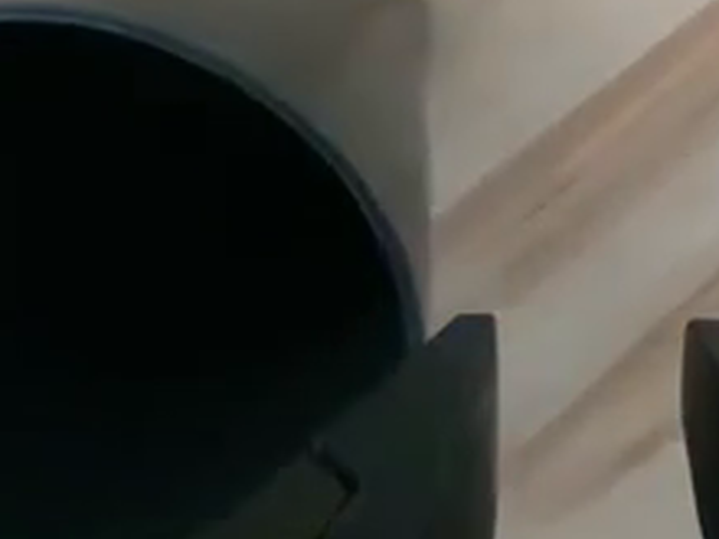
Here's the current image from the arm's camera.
point column 334, row 507 depth value (centimeters):
6.8
point column 687, row 161 depth value (centimeters):
24.6
point column 524, row 387 depth value (centimeters):
28.0
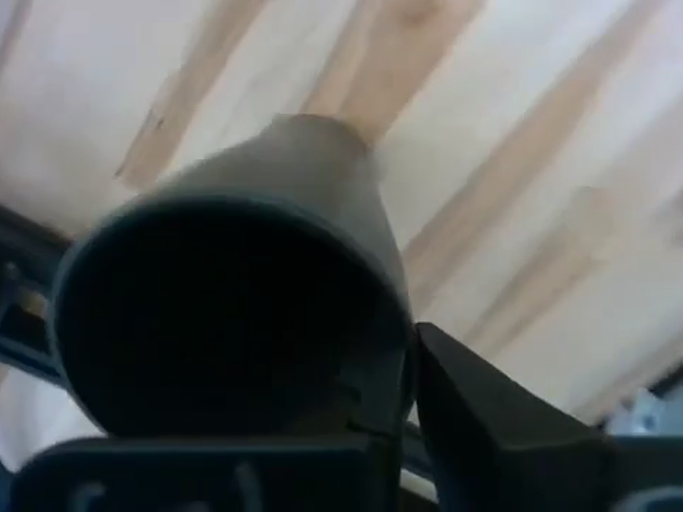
point column 94, row 125 depth value (centimeters):
20.6
point column 127, row 141 depth value (centimeters):
21.0
point column 298, row 51 depth value (centimeters):
19.3
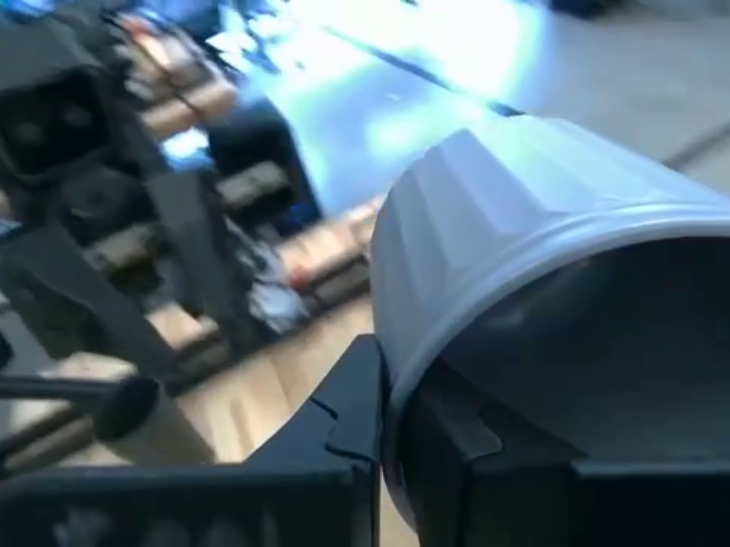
point column 510, row 444 depth value (centimeters):
6.3
point column 297, row 66 depth value (centimeters):
394.5
point column 686, row 142 depth value (centimeters):
210.7
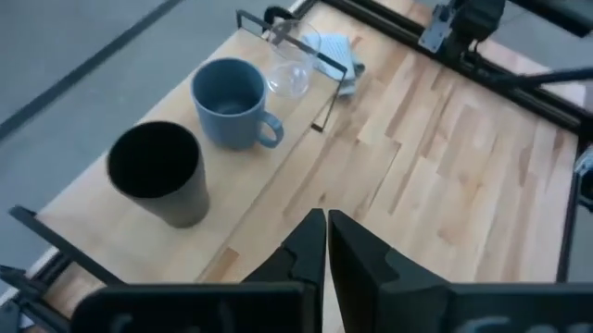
point column 476, row 271 depth value (centimeters):
53.9
point column 342, row 164 depth value (centimeters):
59.9
point column 393, row 132 depth value (centimeters):
64.7
